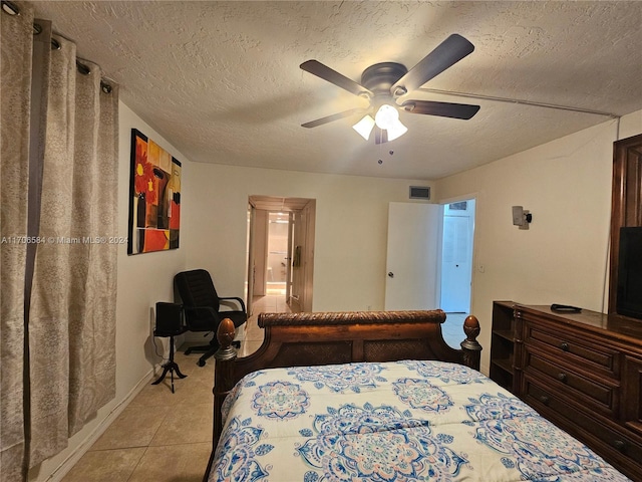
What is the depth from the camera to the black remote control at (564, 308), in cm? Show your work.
Edges: (550, 307), (581, 311)
Physical span across the view ≈ 24.4 cm
Span in pixels = √((581 − 550)² + (311 − 307)²) = 31 px
Focal length ≈ 280 px
Distance = focal length × physical span / span in pixels = 280 × 24.4 / 31 = 220.4 cm
